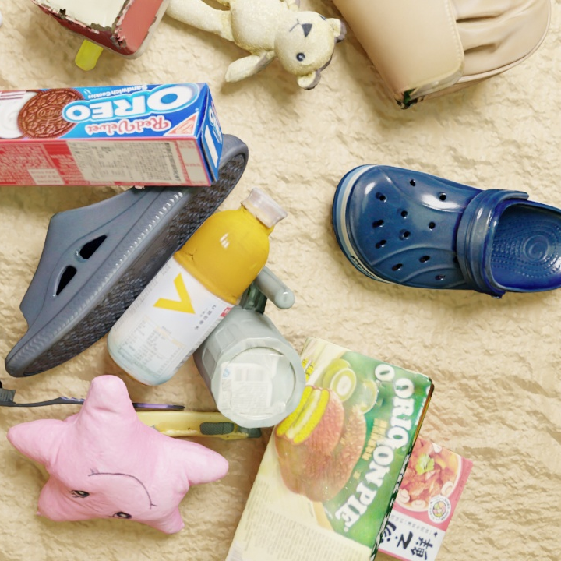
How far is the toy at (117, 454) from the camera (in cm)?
63.9
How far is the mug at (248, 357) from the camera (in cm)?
62.0
